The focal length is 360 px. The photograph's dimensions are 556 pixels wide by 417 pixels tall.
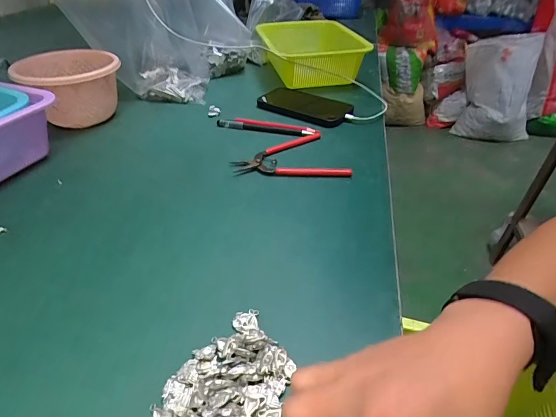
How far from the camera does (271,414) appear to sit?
0.225 metres

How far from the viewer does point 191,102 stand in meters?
0.656

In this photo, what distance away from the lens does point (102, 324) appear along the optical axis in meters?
0.290

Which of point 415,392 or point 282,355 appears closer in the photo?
point 415,392

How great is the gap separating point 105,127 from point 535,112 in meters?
2.495

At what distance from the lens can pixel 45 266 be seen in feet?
1.113

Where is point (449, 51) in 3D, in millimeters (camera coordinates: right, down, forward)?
(1094, -1001, 2276)

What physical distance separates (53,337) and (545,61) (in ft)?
8.559

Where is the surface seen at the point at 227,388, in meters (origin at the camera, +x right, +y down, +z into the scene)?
(-0.033, 0.118, 0.234)

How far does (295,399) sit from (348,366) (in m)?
0.033

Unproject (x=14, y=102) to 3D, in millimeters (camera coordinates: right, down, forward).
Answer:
(-333, -134, 452)

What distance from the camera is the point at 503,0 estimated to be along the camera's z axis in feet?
7.399

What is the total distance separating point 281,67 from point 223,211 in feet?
1.631

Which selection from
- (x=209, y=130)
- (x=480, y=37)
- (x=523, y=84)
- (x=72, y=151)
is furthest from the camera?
(x=480, y=37)

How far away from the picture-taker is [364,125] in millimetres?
584

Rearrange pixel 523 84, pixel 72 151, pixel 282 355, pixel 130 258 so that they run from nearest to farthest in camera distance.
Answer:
pixel 282 355 < pixel 130 258 < pixel 72 151 < pixel 523 84

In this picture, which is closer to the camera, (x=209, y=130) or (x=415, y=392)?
(x=415, y=392)

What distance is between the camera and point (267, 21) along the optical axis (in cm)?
87.1

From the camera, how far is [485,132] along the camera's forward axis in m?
2.314

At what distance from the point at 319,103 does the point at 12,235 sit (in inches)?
19.86

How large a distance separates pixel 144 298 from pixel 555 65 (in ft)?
8.572

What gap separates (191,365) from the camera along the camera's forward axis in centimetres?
25.4
